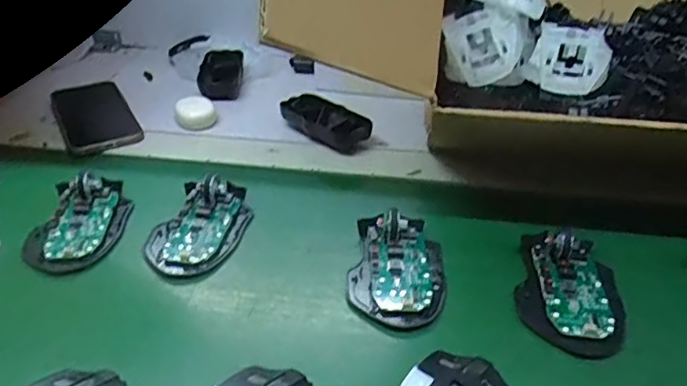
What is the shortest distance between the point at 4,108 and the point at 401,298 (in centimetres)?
55.9

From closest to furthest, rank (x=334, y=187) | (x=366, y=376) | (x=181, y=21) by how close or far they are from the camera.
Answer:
1. (x=366, y=376)
2. (x=334, y=187)
3. (x=181, y=21)

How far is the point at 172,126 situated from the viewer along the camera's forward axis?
62.7 centimetres

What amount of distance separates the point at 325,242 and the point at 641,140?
0.865ft

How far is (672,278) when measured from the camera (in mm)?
427

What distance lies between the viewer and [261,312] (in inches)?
15.56

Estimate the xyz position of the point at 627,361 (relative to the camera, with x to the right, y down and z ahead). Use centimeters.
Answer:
(19.0, 11.2, 36.5)

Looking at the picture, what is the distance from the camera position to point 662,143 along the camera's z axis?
0.42m

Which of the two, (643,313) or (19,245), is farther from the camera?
(19,245)

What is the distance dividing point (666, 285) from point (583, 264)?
6.3 cm

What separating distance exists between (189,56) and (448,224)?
475 mm

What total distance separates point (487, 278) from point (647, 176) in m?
0.19

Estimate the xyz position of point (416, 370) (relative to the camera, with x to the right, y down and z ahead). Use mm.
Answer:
(42, 103, 317)

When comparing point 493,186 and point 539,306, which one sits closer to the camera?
point 539,306

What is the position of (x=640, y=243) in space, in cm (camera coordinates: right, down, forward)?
(25.2, 4.3, 46.5)

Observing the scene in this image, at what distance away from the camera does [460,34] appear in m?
0.46

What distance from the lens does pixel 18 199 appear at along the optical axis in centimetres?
50.0

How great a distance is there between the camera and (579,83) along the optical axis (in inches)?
17.31

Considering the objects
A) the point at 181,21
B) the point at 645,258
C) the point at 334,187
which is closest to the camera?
the point at 645,258

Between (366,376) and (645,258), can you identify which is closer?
(366,376)

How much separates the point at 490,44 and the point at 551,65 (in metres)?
0.05

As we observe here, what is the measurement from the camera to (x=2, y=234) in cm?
46.3

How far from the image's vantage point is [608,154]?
0.46 metres
